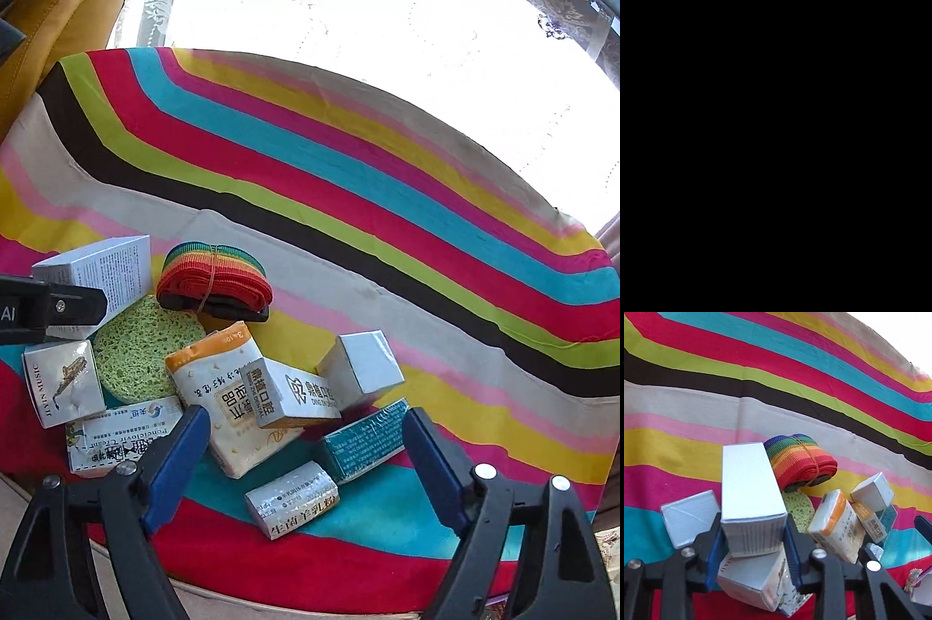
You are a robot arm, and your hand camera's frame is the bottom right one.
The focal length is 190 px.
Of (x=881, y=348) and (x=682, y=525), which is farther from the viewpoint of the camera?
(x=881, y=348)

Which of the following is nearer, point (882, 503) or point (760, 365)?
point (882, 503)

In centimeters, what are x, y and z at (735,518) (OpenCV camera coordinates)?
(-2.2, 2.7, 9.1)

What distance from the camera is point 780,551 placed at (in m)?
0.115

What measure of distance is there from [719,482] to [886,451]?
12.98 inches

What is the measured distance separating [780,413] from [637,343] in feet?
0.819

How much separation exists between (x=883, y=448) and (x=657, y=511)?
1.278 ft

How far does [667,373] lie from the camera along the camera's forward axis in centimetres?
21.0

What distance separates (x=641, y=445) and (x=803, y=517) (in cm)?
18.2

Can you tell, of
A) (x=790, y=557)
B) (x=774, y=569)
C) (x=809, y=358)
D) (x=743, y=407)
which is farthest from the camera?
(x=809, y=358)

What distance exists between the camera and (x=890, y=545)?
229 mm

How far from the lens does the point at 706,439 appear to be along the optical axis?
0.192 m

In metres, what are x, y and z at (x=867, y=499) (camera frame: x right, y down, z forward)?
(0.118, 0.042, 0.221)

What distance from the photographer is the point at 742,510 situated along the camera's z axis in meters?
0.096

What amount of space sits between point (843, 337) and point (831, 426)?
287 millimetres

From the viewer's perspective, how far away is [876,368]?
0.421m

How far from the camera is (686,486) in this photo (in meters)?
0.159

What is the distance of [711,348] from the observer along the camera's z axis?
0.837 feet

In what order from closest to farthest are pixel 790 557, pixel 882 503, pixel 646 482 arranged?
1. pixel 790 557
2. pixel 646 482
3. pixel 882 503

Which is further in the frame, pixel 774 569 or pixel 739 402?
pixel 739 402

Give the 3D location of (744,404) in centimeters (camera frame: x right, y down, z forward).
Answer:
(-4.3, -8.3, 23.4)

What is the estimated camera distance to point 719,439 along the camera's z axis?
19.8cm

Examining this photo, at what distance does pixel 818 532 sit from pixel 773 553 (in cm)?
5.7
